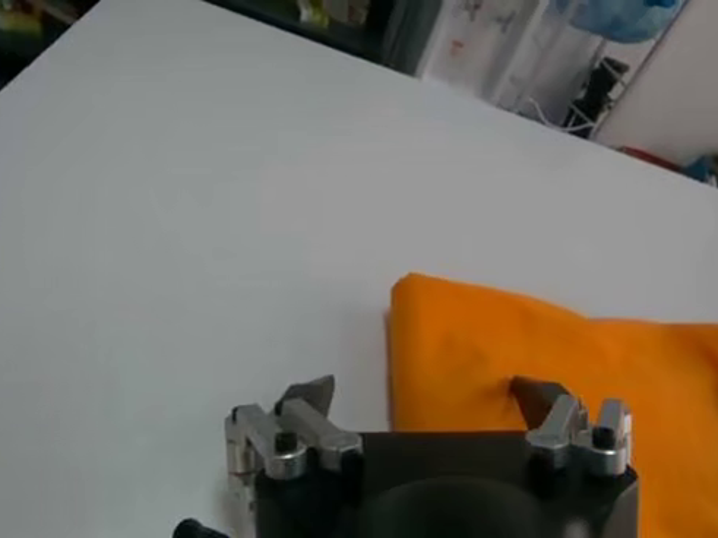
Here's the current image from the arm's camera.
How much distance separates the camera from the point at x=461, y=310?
265 millimeters
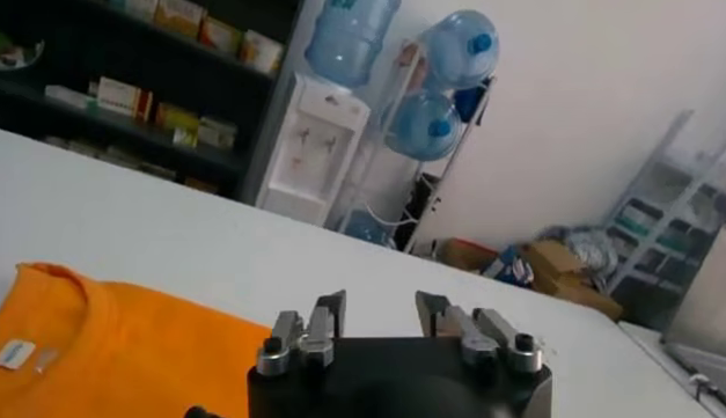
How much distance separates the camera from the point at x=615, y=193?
2275 millimeters
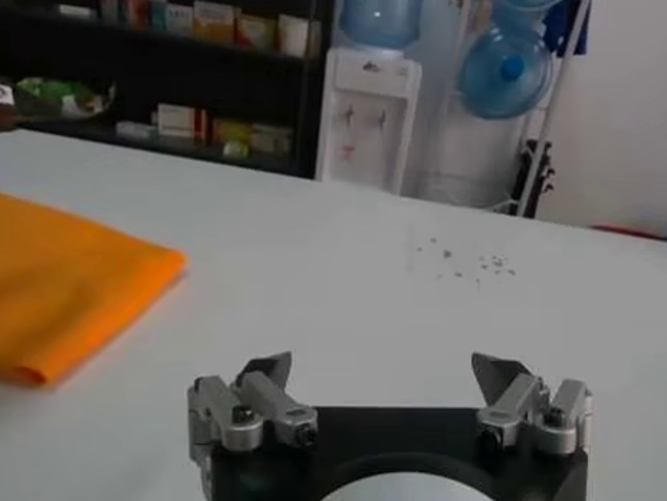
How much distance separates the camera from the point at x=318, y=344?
354 millimeters
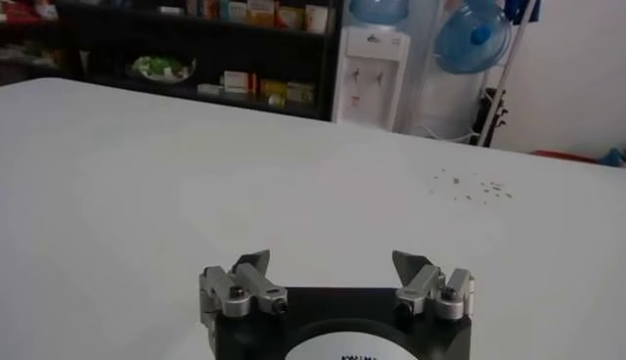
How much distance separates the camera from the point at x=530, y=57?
1591 millimeters
